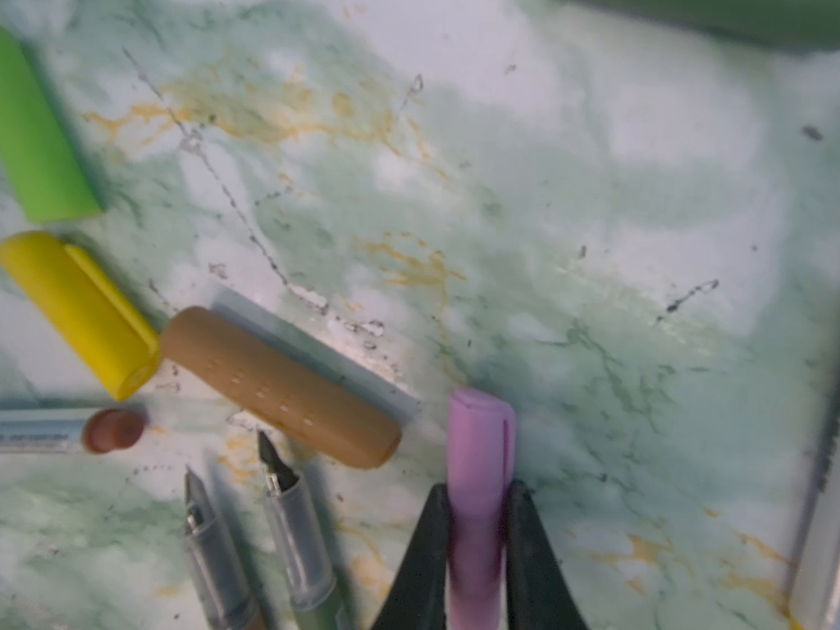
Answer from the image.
**Question:** A sideways reach starts at the pink cap at (481, 416) and ends at the tan cap at (313, 409). Which image direction is that, left or right?
**Answer:** left

**Question:** If a laser dot intended for the pink cap at (481, 416) fell on the tan cap at (313, 409), would the dot be off to the left or right of where it should be?
**Answer:** left

